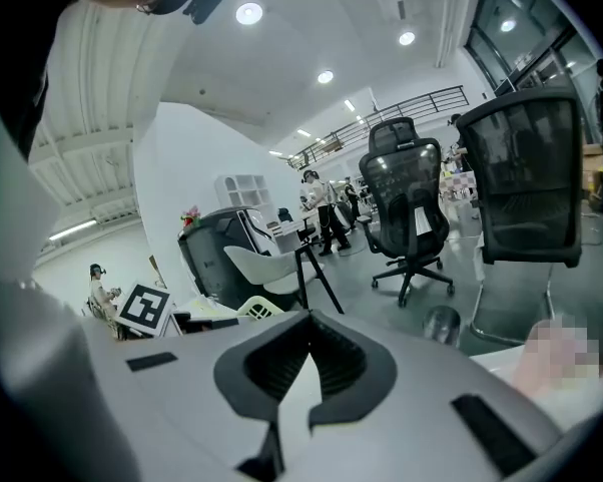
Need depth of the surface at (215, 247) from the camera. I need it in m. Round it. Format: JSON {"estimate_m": 1.0}
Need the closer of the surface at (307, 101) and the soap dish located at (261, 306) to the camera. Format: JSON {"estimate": "soap dish located at (261, 306)"}
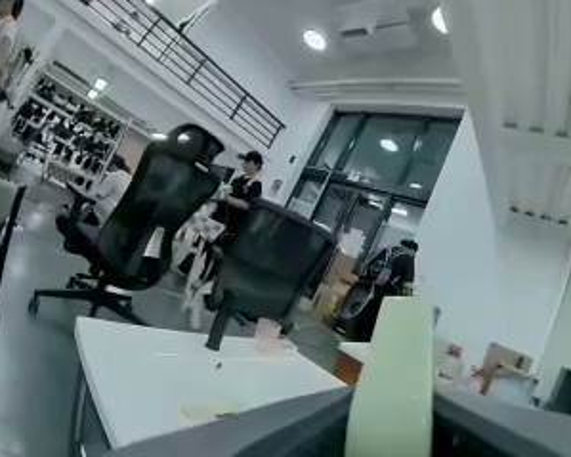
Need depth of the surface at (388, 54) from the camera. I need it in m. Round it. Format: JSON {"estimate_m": 5.2}
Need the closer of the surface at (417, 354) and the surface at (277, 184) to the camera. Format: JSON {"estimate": "surface at (417, 354)"}
